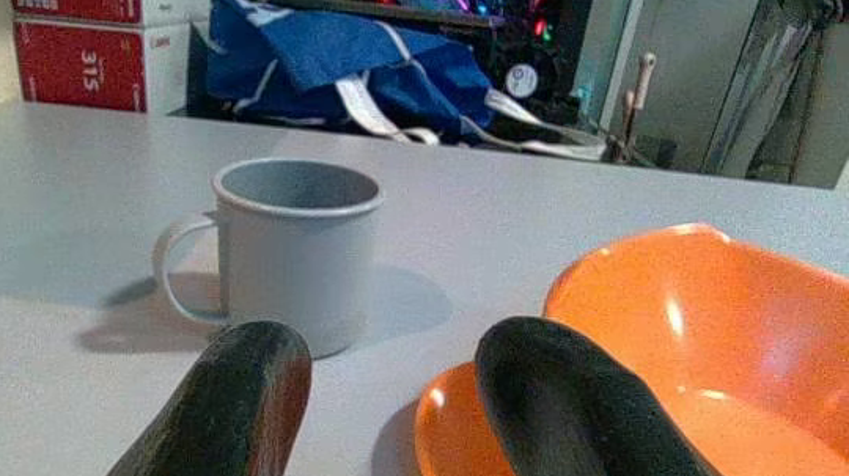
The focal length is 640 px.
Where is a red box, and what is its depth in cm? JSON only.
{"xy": [102, 66], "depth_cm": 71.5}
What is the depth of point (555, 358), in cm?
8.5
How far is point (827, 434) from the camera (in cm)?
26.9
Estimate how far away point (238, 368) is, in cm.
7.8
